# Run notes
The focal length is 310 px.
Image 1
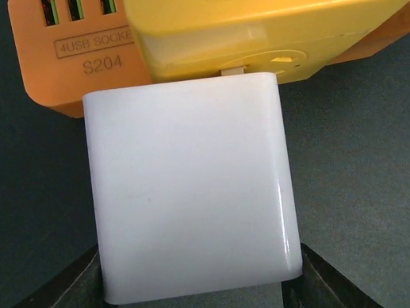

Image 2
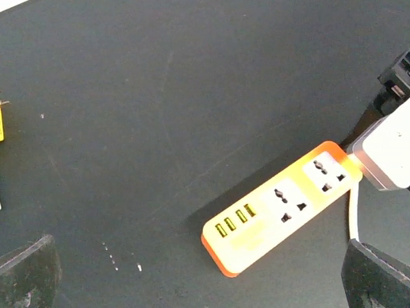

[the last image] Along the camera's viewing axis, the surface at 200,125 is 0.35 m out.
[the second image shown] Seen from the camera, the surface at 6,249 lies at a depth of 0.28 m.
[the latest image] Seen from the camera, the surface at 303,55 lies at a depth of 0.40 m.
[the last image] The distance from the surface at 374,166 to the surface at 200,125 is 0.19 m.
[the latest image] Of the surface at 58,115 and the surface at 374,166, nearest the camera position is the surface at 374,166.
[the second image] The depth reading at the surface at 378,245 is 0.29 m.
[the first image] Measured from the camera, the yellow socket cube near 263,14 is 0.05 m away.
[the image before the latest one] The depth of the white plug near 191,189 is 0.07 m.
